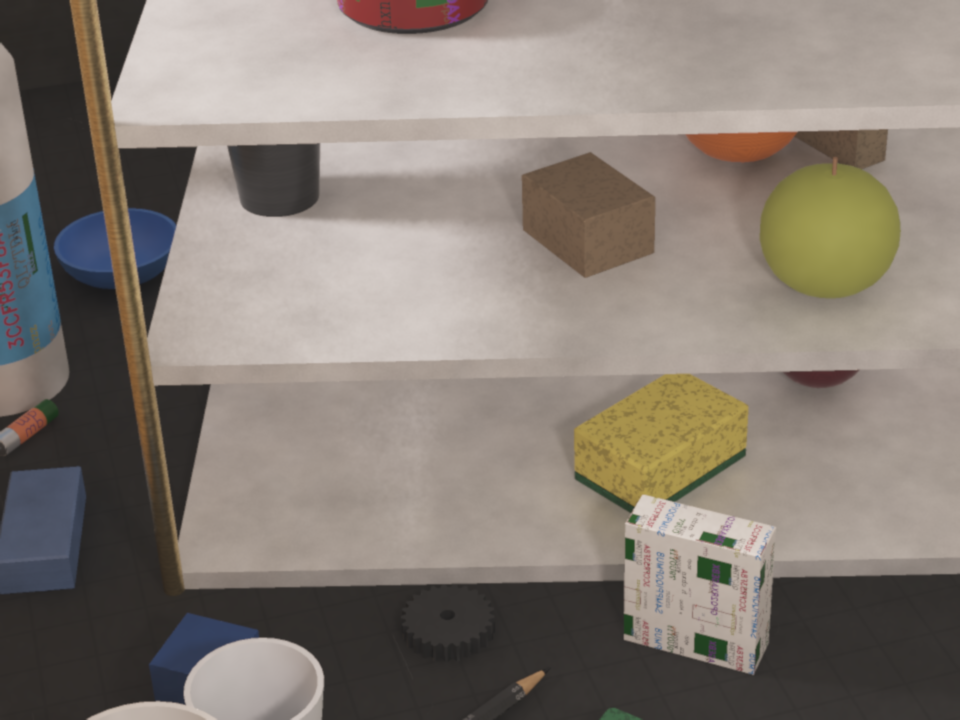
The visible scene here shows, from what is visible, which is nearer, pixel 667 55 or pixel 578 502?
pixel 667 55

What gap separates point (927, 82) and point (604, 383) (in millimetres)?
369

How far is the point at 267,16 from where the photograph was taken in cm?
110.6

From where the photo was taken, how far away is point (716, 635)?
109.3 centimetres

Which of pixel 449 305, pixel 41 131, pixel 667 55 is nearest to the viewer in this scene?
pixel 667 55

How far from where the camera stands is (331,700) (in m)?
1.093

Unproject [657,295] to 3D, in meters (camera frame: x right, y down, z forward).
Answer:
(0.101, -0.037, 1.128)

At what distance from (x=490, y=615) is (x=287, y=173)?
0.293 m

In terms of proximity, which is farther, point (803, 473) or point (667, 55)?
point (803, 473)

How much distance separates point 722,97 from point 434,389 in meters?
0.376

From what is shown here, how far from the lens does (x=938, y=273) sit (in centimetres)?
113.8

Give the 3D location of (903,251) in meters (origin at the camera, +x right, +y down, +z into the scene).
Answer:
(0.247, -0.063, 1.159)

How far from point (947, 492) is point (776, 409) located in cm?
12.9

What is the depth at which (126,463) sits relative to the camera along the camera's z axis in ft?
4.193

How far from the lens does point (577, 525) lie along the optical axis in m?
1.192

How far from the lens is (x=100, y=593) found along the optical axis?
1.173 m

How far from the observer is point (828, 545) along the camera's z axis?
3.836 feet

